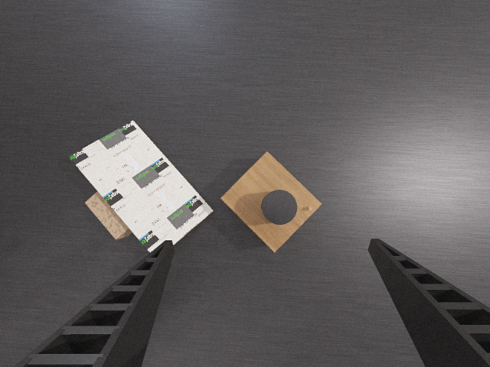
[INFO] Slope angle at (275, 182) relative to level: 0°
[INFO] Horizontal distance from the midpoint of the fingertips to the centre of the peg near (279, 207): 25 millimetres
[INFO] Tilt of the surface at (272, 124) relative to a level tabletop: 0°
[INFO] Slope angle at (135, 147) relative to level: 21°
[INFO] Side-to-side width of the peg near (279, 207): 38 millimetres
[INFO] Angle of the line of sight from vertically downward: 4°
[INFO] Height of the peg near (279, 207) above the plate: 32 millimetres
